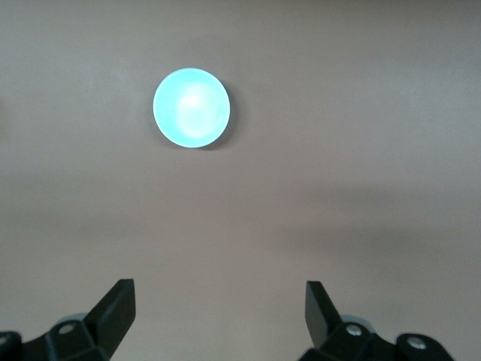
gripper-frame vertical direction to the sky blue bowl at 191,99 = up
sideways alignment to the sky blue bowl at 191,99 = 7.1 cm to the left
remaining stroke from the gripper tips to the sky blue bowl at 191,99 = 33.9 cm
